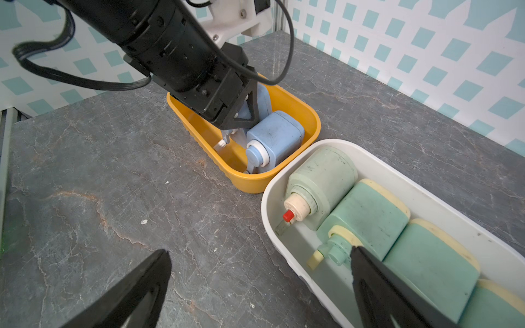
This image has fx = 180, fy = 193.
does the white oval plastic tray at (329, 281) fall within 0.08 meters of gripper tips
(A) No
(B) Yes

A

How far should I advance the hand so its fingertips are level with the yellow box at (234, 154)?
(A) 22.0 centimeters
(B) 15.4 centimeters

A

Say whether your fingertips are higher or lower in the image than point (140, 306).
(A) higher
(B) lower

A

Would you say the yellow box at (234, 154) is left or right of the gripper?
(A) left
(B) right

A

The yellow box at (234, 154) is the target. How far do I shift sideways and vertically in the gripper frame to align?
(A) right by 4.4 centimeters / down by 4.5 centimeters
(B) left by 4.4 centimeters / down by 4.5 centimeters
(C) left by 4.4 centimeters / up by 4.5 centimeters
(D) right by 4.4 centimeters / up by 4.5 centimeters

B

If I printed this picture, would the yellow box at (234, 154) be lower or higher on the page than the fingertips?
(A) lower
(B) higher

B

